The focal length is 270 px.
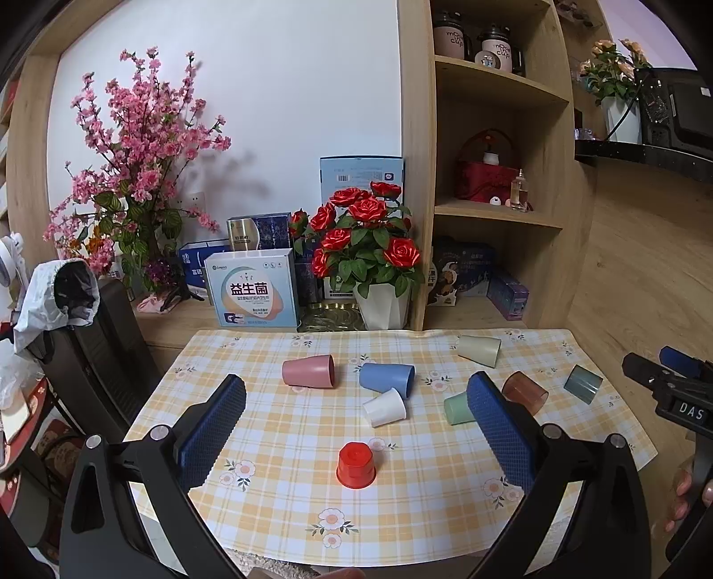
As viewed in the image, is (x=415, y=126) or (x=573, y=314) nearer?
(x=415, y=126)

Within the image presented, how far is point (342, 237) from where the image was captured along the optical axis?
0.57m

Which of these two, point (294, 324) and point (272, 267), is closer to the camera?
point (272, 267)

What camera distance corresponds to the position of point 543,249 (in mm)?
695

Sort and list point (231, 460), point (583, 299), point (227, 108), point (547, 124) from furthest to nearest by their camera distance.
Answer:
point (227, 108), point (583, 299), point (547, 124), point (231, 460)

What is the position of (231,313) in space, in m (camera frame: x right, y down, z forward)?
(-0.394, 0.055, 0.816)

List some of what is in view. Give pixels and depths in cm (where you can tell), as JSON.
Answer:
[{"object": "checked tablecloth", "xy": [289, 428], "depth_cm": 47.1}, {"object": "black chair", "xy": [103, 347]}, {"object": "small red cup", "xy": [354, 465], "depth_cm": 33.6}]

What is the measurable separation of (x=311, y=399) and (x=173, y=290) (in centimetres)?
81.7

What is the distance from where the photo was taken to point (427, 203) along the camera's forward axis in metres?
0.58

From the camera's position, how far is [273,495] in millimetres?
340

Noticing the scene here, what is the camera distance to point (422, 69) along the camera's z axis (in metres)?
0.47

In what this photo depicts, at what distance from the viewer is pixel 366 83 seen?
0.74m

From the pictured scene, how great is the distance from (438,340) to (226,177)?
93.1cm

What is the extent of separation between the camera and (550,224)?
0.59m

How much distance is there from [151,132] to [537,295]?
4.710 ft

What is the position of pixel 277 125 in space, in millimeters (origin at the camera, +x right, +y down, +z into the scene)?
(-273, -605, 813)

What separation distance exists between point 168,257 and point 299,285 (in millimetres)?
572

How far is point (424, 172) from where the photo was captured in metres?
0.58
